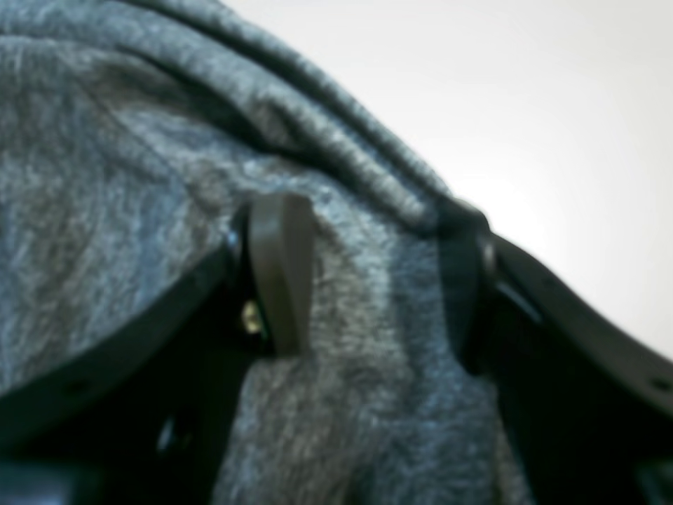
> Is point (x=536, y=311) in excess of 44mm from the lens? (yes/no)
Yes.
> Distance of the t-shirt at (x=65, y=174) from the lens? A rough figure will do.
Approximately 125mm.
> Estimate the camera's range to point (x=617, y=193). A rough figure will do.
Approximately 125mm.
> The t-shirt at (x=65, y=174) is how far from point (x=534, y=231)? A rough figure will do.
Approximately 149mm.
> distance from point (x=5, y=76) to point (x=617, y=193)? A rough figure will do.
Approximately 199mm.
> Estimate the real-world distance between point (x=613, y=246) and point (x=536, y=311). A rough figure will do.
Approximately 75mm.
